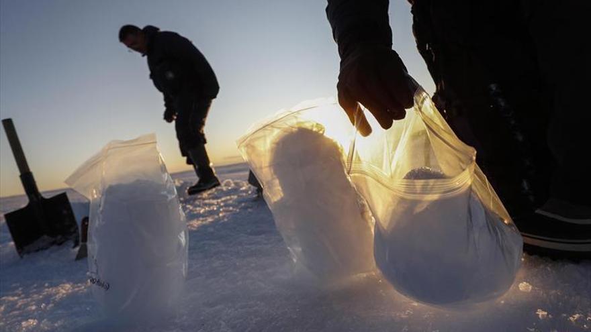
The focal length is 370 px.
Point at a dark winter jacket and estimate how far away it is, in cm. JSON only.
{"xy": [178, 66], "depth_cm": 291.0}
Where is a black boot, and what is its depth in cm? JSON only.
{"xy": [202, 170], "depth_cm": 303.0}
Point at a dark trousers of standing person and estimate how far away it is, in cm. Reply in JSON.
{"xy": [193, 131], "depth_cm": 301.0}
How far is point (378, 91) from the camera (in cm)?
96.3
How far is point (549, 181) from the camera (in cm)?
115.5
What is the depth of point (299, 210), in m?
1.058
